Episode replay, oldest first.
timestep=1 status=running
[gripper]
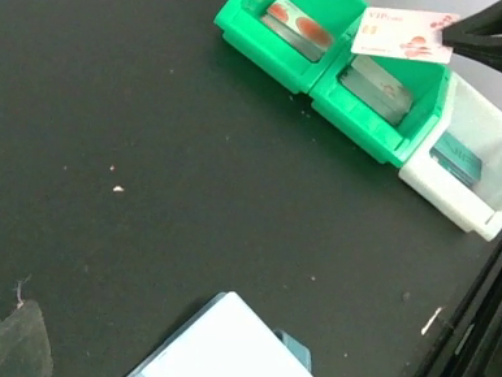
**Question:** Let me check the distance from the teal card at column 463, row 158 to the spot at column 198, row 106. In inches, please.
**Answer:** 13.9

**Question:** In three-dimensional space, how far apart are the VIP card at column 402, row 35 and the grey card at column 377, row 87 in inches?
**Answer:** 6.5

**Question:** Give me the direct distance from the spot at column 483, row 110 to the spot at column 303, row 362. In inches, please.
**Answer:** 17.0

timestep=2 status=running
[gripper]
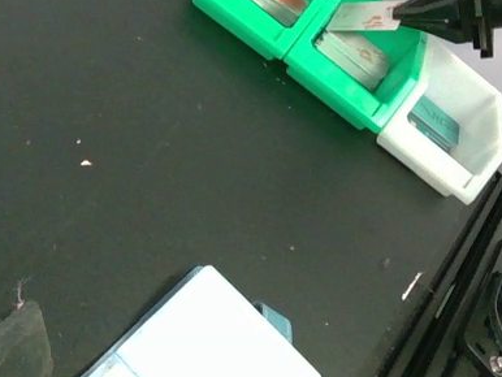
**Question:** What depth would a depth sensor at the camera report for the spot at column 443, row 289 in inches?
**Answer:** 17.8

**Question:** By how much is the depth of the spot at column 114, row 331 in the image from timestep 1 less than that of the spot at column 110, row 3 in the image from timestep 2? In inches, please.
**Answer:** 6.1

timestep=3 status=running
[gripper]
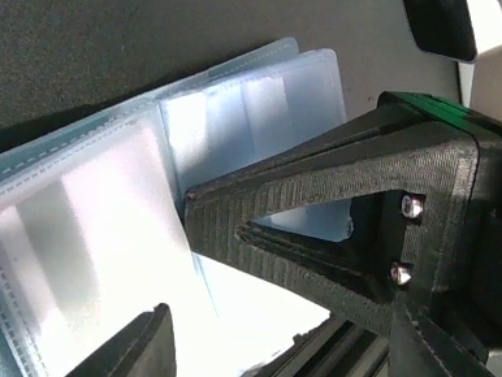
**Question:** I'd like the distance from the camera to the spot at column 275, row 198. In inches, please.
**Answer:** 5.5

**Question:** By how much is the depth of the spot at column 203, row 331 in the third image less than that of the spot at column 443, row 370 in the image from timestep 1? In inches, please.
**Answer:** 9.9

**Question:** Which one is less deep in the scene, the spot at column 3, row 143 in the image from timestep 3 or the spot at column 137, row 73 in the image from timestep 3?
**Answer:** spot at column 3, row 143 in the image from timestep 3

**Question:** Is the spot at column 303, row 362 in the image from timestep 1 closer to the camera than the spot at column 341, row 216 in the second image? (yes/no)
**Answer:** Yes.

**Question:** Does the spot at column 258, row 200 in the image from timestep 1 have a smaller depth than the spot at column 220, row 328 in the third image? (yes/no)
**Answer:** No.

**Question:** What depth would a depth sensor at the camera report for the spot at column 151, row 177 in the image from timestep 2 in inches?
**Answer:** 14.1

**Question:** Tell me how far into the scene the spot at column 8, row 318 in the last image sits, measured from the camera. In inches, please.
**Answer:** 4.1

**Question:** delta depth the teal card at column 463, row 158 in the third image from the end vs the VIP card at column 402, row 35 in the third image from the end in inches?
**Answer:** 7.3

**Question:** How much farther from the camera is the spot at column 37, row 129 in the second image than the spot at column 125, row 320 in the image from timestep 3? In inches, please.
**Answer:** 8.0

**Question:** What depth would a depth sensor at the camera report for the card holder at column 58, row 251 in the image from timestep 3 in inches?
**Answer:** 4.4

